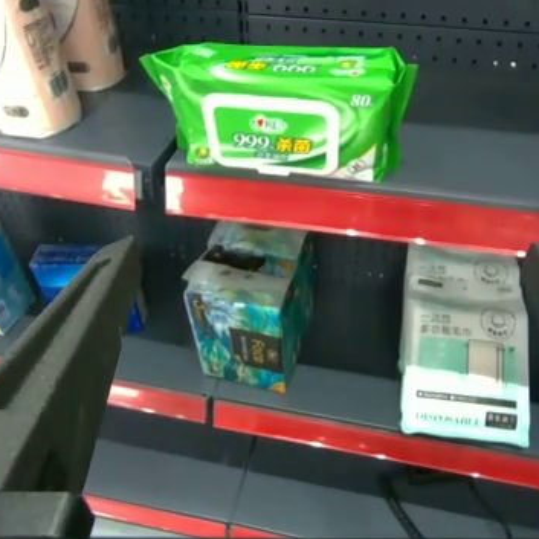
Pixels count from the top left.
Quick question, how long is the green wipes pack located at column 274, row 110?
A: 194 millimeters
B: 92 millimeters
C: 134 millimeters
A: 194 millimeters
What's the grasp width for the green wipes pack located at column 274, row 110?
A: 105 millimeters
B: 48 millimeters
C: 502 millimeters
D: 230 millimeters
A: 105 millimeters
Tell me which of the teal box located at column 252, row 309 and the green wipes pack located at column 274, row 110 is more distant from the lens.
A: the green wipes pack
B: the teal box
B: the teal box
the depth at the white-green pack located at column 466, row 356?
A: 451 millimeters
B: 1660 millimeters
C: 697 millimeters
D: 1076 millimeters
C: 697 millimeters
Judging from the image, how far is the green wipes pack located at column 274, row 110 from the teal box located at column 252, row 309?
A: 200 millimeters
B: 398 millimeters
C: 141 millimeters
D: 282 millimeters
D: 282 millimeters
